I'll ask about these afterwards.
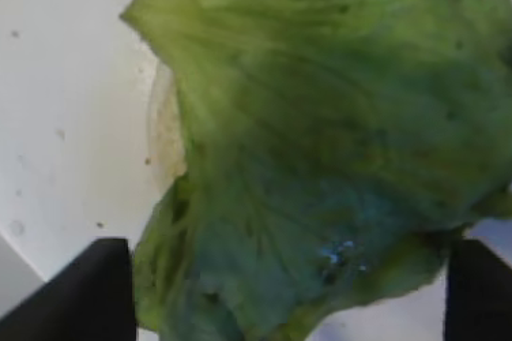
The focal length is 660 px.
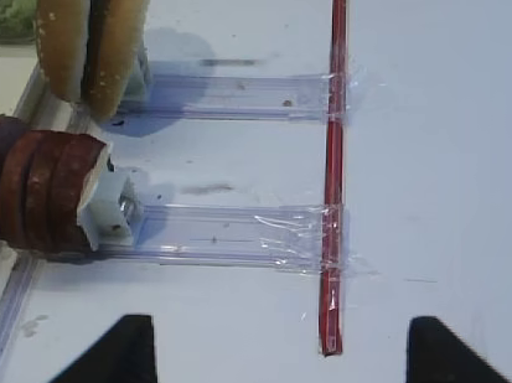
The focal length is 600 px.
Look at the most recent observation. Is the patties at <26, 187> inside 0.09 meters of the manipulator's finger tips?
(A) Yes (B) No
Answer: B
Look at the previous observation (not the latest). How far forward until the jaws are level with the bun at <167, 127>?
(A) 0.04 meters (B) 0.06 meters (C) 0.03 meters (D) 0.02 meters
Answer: B
